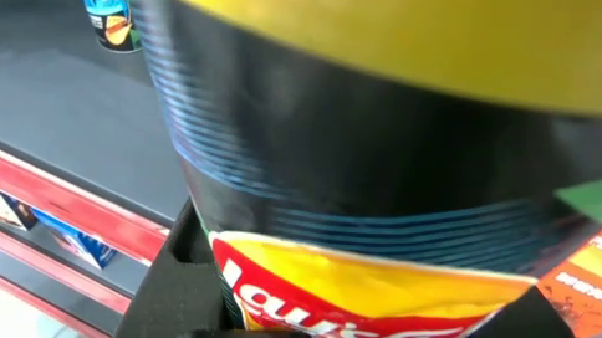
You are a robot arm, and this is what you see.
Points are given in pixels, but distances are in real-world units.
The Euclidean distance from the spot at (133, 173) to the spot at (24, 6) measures 310 mm.
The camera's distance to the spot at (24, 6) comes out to 489 mm.
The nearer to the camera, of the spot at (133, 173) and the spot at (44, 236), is the spot at (133, 173).
